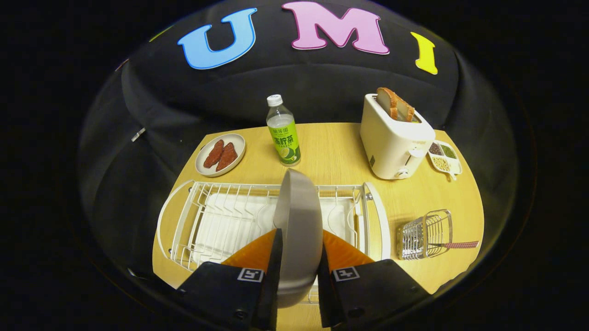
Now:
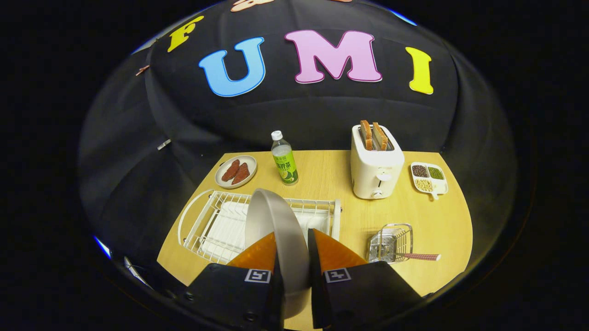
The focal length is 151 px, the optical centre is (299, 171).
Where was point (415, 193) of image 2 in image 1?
[434, 172]
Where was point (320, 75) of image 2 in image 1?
[322, 42]
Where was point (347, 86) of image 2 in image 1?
[351, 56]
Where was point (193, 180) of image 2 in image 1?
[173, 171]
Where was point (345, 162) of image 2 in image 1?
[355, 136]
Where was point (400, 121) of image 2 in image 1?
[406, 96]
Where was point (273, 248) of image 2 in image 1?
on the gripper
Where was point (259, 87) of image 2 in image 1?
[247, 55]
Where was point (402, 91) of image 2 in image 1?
[409, 67]
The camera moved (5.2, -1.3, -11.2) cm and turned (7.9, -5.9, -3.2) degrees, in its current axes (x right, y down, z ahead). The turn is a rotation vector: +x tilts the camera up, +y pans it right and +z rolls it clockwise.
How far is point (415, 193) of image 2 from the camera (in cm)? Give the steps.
Match in image 1: (434, 172)
Lens distortion: too large to triangulate
Depth by eye ≈ 38.6 cm
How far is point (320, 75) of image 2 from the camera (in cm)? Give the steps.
Match in image 1: (322, 42)
Lens distortion: too large to triangulate
Depth by eye ≈ 45.0 cm
